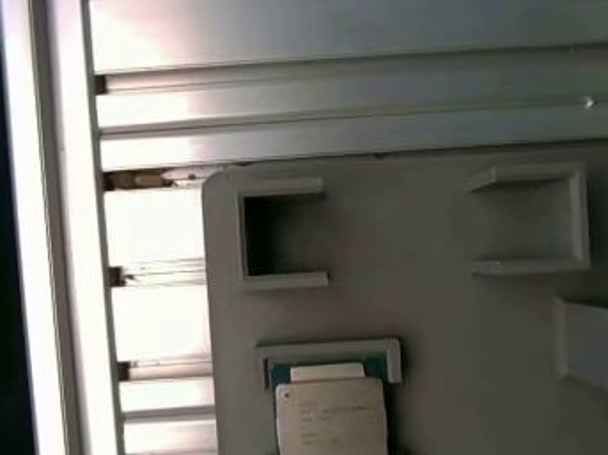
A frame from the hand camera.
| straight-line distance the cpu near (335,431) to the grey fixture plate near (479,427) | 6 cm |
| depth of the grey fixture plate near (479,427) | 29 cm |
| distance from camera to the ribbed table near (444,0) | 30 cm |
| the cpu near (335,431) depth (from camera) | 27 cm |
